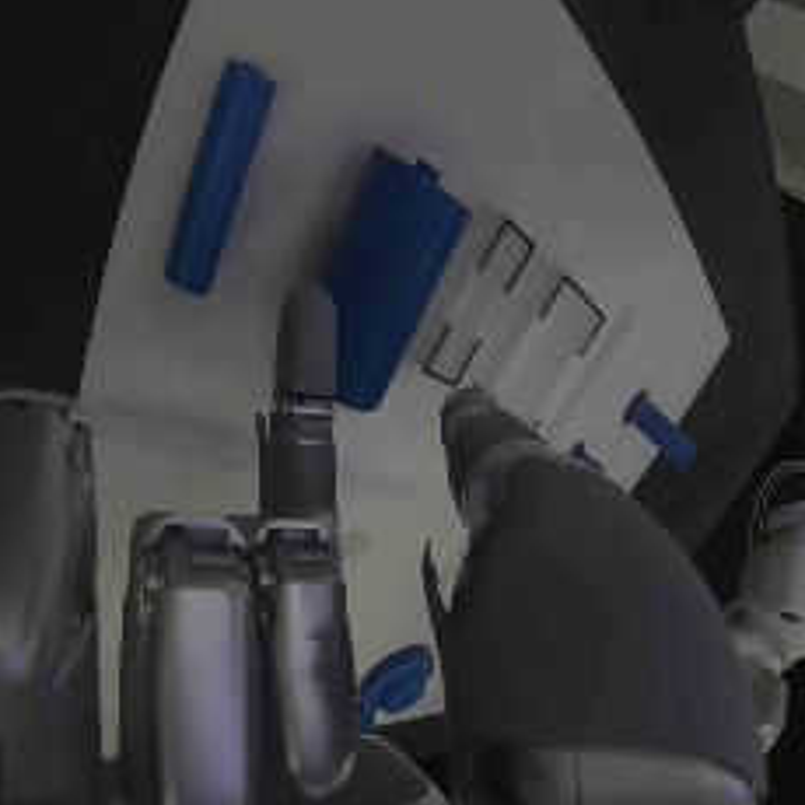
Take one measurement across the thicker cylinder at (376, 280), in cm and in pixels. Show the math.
Real span ≈ 3.1 cm
Opposite edges: (326, 257), (425, 303)
Apparent span = sqrt((425 - 326)^2 + (303 - 257)^2) = 109 px
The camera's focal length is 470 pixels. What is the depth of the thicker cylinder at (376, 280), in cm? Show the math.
Distance = focal length * real span / apparent span = 470 * 3.1 / 109 = 13.4 cm
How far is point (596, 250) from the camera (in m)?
0.191
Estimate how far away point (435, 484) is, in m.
0.236
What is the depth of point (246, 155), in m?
0.110
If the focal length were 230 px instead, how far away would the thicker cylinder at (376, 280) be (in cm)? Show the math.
Distance = focal length * real span / apparent span = 230 * 3.1 / 109 = 6.5 cm
